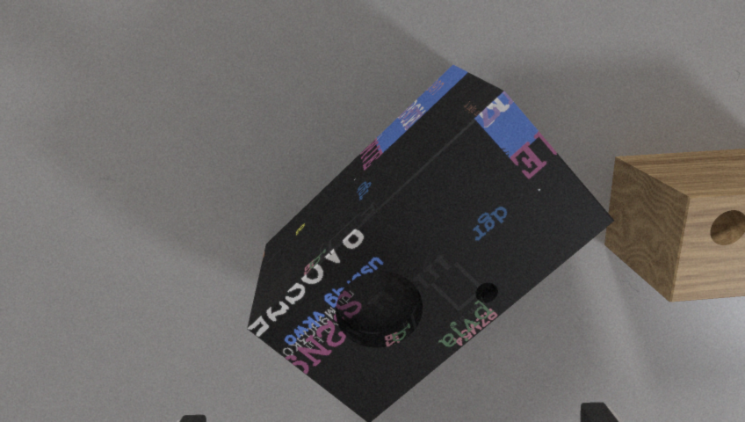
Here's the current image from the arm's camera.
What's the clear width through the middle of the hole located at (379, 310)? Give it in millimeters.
25
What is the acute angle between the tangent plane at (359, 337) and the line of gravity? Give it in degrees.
0
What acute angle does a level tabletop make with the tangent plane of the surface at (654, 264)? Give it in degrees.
90
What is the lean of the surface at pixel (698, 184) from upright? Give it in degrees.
0
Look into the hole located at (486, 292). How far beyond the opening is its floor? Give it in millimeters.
5
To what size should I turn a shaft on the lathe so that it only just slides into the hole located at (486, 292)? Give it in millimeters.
7
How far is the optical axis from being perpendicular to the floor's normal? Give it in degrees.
68
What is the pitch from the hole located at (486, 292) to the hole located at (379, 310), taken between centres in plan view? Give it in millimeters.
31
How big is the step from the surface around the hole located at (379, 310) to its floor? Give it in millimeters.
8
